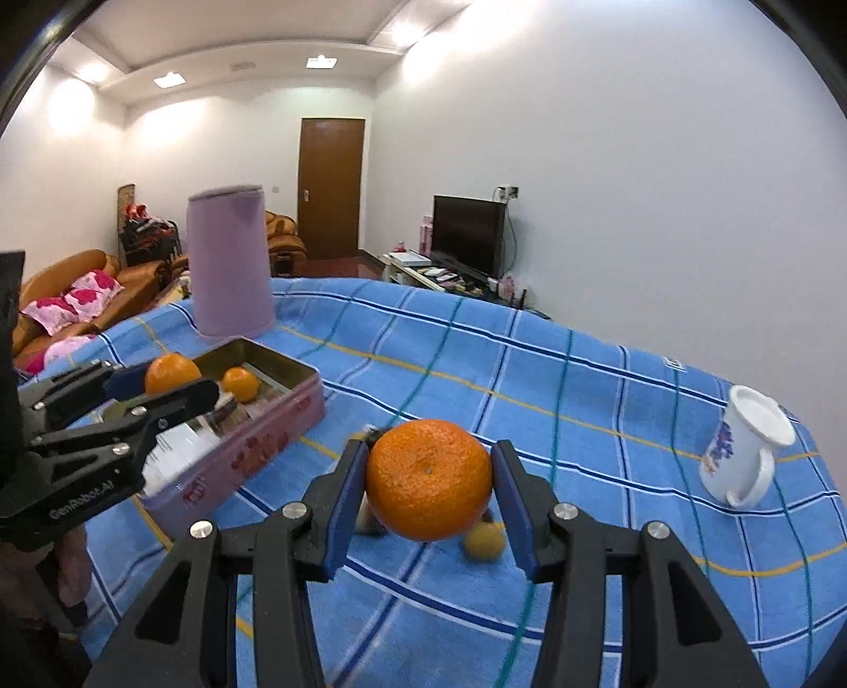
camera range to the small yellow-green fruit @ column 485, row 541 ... 0.183 m
